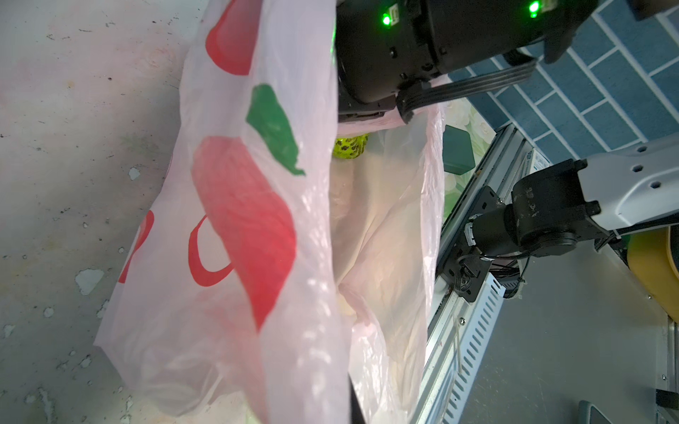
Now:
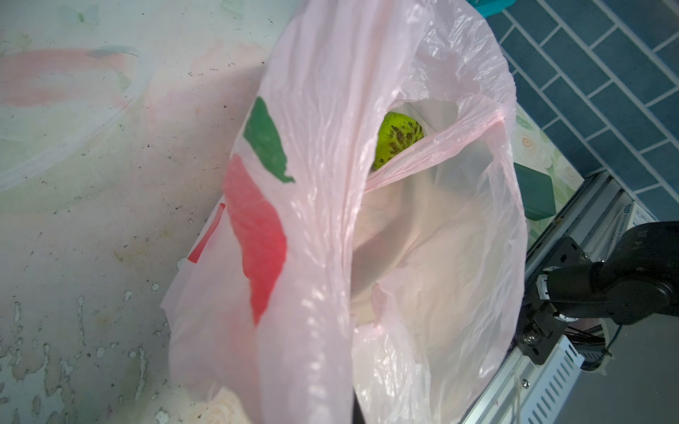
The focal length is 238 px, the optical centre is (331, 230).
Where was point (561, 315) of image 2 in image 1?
[486, 256]
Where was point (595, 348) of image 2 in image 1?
[512, 278]
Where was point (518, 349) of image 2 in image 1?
[454, 293]
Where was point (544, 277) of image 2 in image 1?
[470, 224]
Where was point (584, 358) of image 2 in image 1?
[505, 288]
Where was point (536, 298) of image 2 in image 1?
[465, 245]
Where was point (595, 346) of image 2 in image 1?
[513, 276]
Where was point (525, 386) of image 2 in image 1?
[462, 323]
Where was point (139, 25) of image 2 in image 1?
out of view
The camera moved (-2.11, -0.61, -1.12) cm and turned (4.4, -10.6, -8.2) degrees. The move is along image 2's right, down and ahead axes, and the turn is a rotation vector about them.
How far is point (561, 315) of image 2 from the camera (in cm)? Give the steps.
In image 1: (486, 256)
Lens distortion: small
Corrected for the turn = (486, 256) rotated by (-4.4, 10.6, 8.2) degrees = (554, 310)
Parallax in x = 554 - 561 = -7 px, too small to triangulate
Depth by eye: about 31.8 cm
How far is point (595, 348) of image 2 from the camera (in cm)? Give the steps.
In image 1: (512, 278)
Lens distortion: small, but non-square pixels can throw off triangulation
Depth by eye: about 33.9 cm
